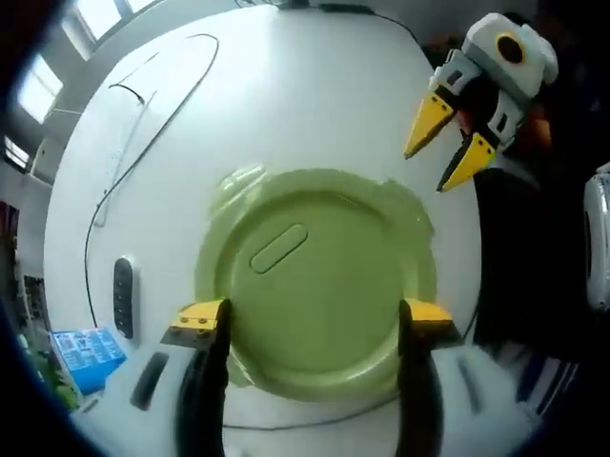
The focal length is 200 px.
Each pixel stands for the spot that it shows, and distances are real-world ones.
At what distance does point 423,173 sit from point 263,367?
0.834ft

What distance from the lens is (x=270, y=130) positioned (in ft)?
0.74

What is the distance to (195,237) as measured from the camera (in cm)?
20.0

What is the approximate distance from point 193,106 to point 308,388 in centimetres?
37.8

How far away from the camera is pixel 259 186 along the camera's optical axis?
0.13 metres

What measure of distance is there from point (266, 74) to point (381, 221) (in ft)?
0.95

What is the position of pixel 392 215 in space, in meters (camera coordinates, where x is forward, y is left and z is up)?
(0.126, -0.054, 0.004)

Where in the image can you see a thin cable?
(166, 125)

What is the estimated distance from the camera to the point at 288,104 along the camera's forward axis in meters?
0.24

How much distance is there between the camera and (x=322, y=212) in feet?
0.43

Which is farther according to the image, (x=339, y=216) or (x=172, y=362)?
(x=339, y=216)

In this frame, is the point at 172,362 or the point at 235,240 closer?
the point at 172,362

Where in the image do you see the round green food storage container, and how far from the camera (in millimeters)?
(319, 286), 121 millimeters

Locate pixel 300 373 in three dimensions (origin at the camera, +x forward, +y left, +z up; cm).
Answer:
(10.6, 0.6, -10.1)

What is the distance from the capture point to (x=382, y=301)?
0.385 ft

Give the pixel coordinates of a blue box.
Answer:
(88, 347)

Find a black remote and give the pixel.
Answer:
[122,297]

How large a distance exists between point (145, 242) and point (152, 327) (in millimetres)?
115

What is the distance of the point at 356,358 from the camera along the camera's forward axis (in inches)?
4.28

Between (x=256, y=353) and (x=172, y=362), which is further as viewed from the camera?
(x=256, y=353)

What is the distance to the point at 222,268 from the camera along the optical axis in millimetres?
121
